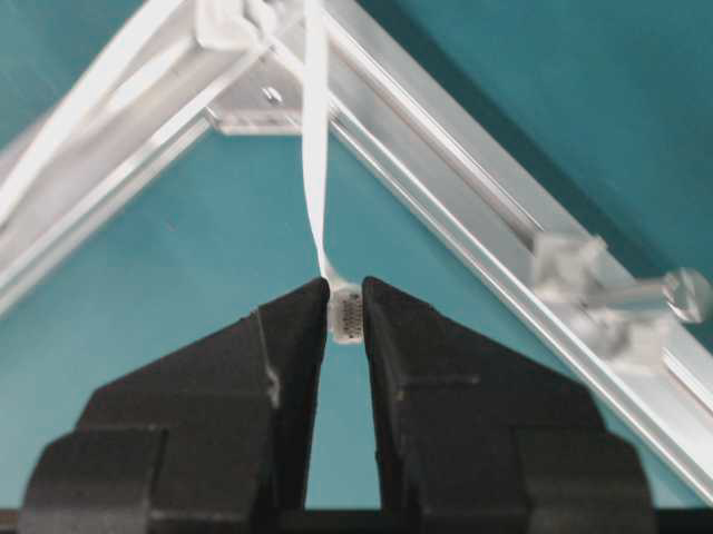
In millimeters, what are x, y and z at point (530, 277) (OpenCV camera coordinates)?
(56, 0, 225)

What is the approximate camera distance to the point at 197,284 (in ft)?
0.81

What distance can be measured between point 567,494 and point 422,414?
0.02 m

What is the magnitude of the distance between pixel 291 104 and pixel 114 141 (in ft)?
0.18

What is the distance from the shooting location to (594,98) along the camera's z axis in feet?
0.87

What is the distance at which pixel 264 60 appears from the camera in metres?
0.23

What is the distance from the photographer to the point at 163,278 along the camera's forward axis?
247mm

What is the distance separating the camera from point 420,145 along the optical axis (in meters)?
0.23

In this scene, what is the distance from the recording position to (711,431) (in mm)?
231

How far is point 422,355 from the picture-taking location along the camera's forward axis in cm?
9.7

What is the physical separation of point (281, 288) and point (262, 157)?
4.7 cm

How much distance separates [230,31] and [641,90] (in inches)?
5.93

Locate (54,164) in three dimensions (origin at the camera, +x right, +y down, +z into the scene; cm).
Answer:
(-9.0, -3.4, 21.9)

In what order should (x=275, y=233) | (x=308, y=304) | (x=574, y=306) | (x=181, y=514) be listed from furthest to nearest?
(x=275, y=233) → (x=574, y=306) → (x=308, y=304) → (x=181, y=514)

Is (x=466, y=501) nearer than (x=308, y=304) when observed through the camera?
Yes

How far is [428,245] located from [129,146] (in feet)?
0.34

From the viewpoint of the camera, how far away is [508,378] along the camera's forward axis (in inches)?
3.57

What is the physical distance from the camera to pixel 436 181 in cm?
22.7

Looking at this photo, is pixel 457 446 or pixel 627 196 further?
pixel 627 196

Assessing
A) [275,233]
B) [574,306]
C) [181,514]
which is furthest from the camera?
[275,233]

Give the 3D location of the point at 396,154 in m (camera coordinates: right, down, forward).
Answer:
(0.014, -0.039, 0.227)

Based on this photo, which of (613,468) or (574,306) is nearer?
(613,468)

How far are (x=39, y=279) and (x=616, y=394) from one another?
0.19 metres
